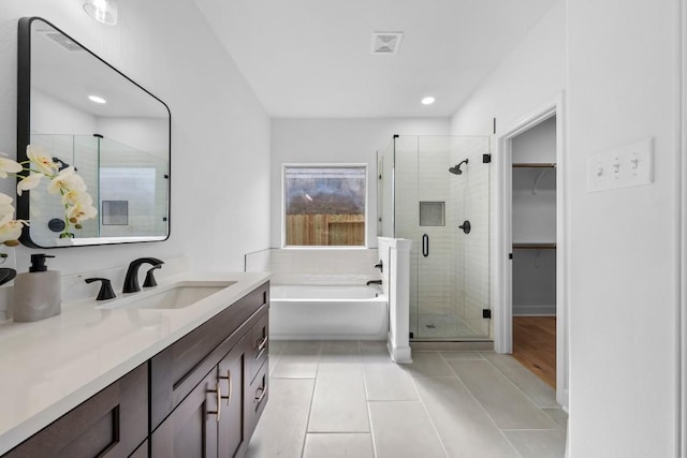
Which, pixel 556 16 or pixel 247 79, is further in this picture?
pixel 247 79

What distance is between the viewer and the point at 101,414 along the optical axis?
581 mm

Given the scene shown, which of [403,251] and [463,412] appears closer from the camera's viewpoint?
[463,412]

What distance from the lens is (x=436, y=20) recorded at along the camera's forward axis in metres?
2.18

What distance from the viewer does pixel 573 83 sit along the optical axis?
117 cm

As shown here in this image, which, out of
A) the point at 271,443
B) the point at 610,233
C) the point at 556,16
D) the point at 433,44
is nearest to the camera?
the point at 610,233

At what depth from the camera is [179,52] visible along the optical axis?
184 centimetres

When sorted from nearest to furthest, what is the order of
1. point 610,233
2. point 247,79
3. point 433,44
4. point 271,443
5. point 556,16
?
point 610,233 → point 271,443 → point 556,16 → point 433,44 → point 247,79

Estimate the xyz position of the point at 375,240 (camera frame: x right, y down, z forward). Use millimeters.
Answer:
(422, 157, 4074)

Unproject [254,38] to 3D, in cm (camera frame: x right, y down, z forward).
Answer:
(-69, -148, 237)

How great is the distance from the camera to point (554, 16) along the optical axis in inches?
79.8

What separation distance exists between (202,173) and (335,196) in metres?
2.25

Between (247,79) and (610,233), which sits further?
(247,79)

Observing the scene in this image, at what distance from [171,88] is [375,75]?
73.6 inches

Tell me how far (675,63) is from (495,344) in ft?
8.61

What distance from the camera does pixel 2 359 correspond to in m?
0.62

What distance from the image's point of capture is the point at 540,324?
11.8 feet

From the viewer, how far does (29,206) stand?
37.6 inches

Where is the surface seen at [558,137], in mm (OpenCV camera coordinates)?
(1429, -606, 2029)

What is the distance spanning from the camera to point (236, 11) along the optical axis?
6.82 ft

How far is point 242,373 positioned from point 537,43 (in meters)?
2.85

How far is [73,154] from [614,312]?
1938mm

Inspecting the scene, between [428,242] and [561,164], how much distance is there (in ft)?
4.60
